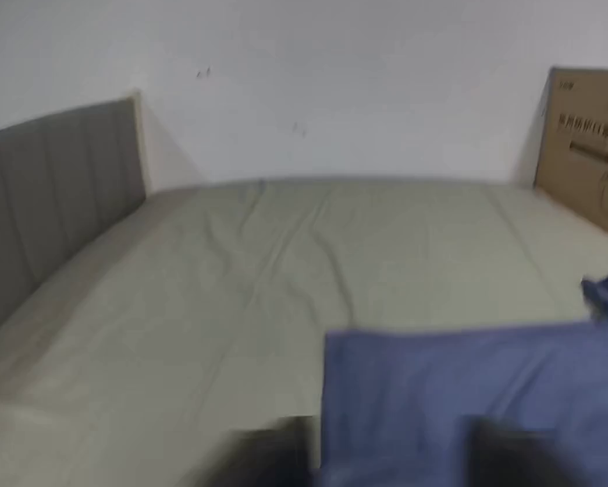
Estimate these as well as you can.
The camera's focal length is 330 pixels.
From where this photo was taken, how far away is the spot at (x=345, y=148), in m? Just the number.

1.151

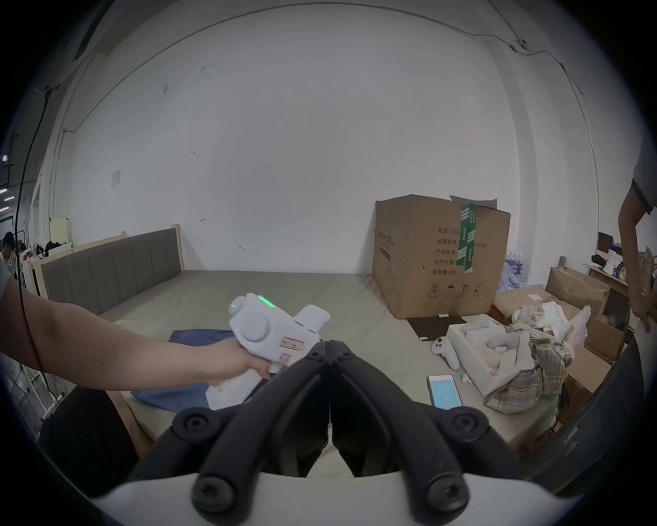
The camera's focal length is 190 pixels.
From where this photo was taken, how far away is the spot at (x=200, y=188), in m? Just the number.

1.208

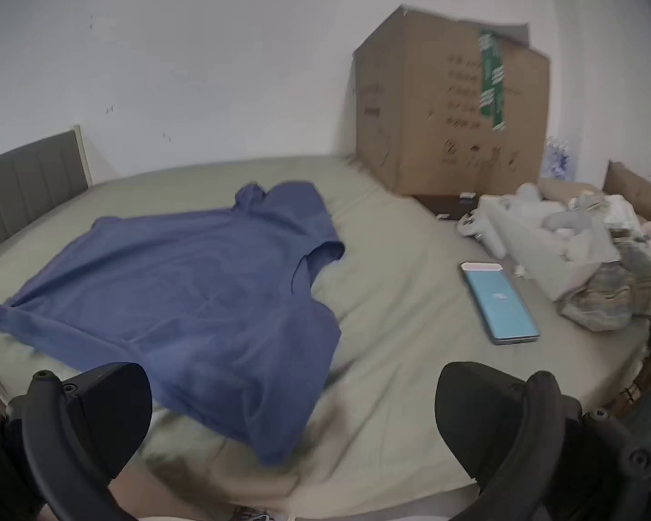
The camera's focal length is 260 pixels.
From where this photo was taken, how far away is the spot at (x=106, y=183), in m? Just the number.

1.022

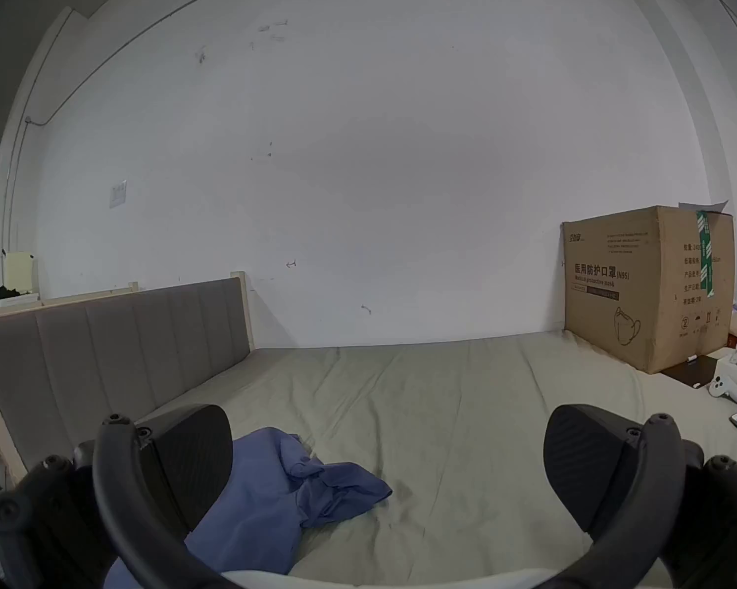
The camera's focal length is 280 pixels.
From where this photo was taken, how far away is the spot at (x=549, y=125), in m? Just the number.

1.001

